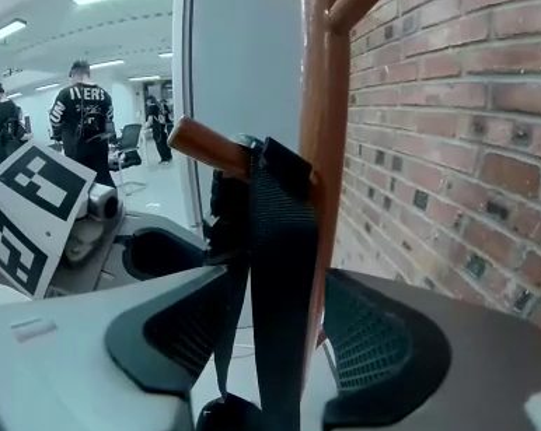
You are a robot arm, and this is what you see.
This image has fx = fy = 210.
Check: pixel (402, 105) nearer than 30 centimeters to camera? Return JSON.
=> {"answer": false}
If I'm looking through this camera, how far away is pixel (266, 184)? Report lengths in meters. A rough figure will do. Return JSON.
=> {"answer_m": 0.10}
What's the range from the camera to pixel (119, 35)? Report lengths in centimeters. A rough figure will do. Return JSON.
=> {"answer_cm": 282}
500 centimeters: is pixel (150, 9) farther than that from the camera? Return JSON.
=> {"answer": false}
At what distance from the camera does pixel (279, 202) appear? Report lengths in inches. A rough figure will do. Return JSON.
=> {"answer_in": 4}
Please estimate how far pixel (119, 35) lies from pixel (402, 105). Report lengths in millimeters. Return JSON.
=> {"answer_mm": 5372}
